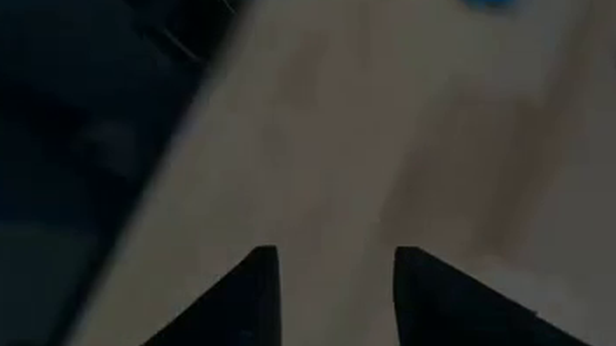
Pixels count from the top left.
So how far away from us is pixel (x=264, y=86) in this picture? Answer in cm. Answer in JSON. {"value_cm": 34.4}
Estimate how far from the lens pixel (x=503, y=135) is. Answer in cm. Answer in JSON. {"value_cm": 27.1}
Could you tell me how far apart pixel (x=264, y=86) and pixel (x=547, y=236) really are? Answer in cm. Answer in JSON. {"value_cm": 18.1}
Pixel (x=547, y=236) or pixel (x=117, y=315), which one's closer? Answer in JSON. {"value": "pixel (x=547, y=236)"}
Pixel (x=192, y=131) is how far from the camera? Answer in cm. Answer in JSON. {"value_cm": 35.5}
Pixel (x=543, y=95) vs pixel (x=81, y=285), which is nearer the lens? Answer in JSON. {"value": "pixel (x=543, y=95)"}
